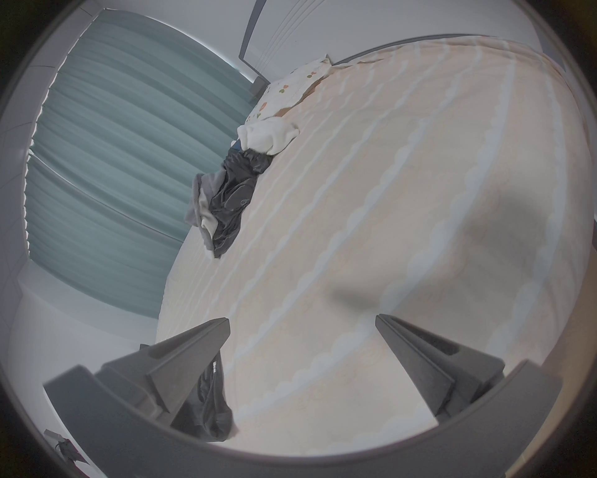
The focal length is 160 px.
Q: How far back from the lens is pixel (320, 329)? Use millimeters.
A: Estimated at 136 millimeters.
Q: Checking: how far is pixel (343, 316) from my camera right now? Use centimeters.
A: It's roughly 13 centimeters from the lens.
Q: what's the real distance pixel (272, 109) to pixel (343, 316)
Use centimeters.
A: About 69 centimeters apart.
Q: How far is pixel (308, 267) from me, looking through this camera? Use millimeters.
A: Close to 177 millimeters.
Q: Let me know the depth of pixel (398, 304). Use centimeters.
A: Approximately 10 centimeters.
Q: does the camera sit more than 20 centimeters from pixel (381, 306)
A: no
